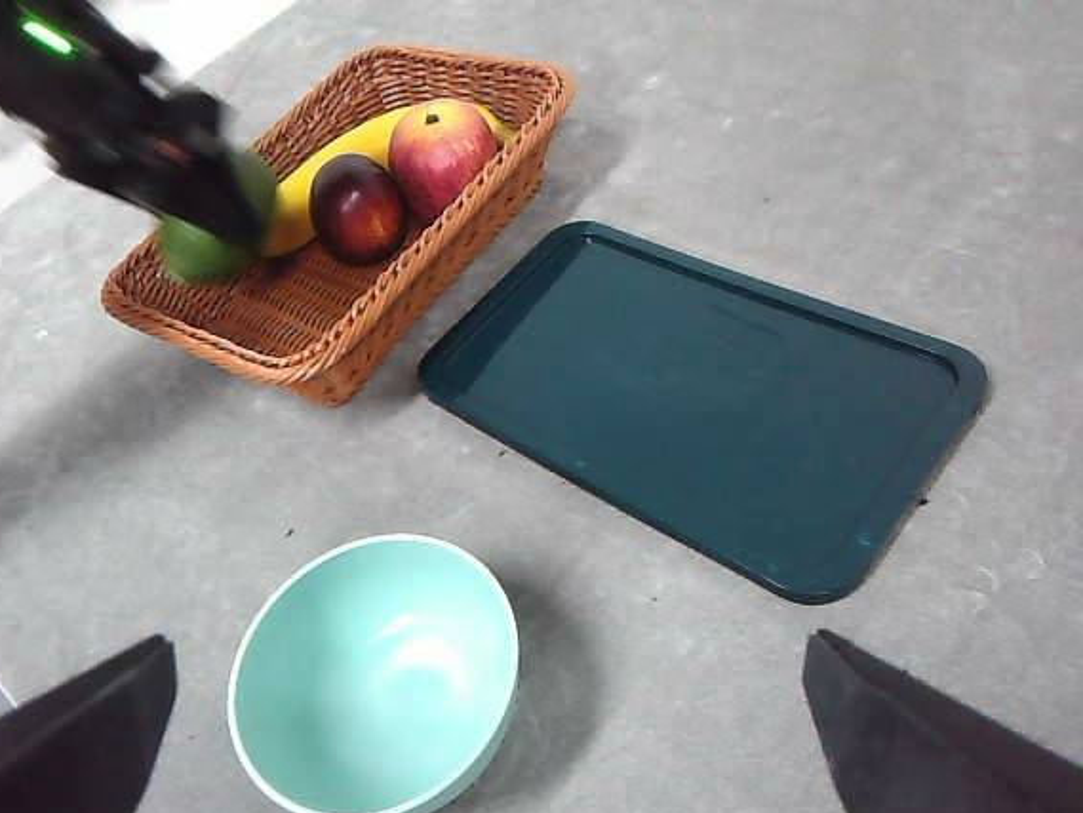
The dark teal tray and the banana differ in depth, and the closer of them is the dark teal tray.
From the image, the width of the dark red-purple fruit at [356, 208] is estimated at 56 mm.
The physical width of the red-orange fruit at [440, 155] comes out to 66 mm.
From the dark red-purple fruit at [356, 208] to the avocado at [204, 250] it is 96 mm.
